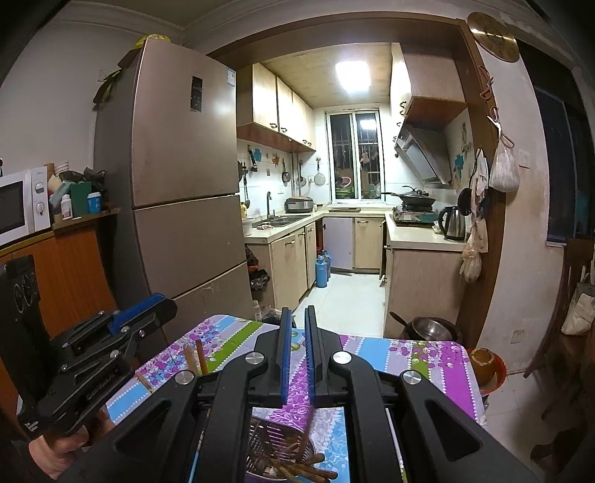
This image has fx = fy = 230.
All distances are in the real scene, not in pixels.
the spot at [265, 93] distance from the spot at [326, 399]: 7.0 feet
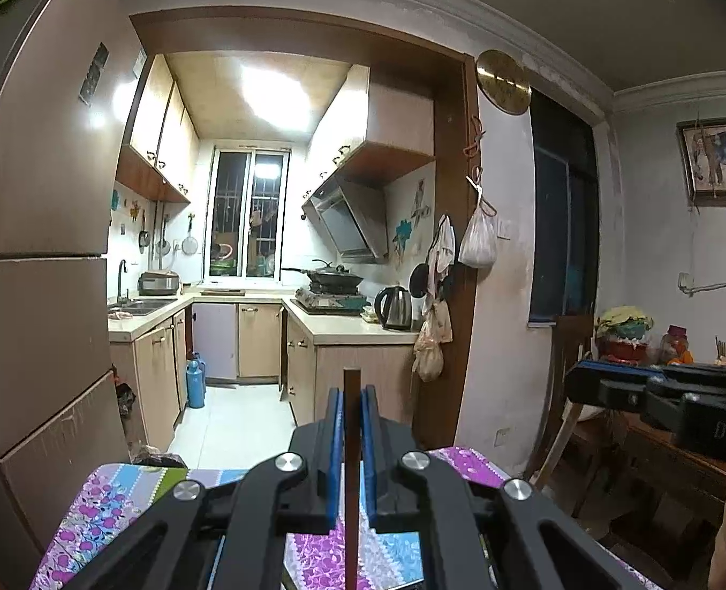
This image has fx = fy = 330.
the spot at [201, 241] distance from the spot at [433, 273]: 8.0 feet
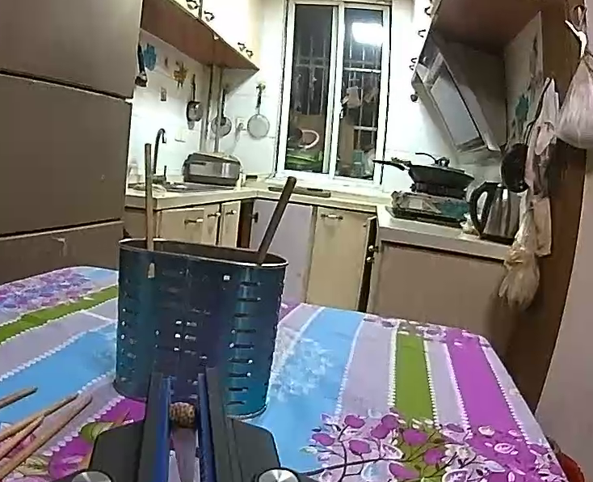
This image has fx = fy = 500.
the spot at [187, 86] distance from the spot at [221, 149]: 1.9 feet
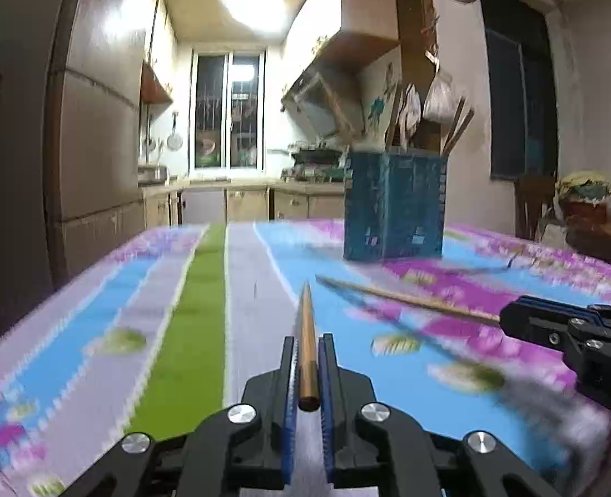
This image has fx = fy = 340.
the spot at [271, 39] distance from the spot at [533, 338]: 12.3 feet
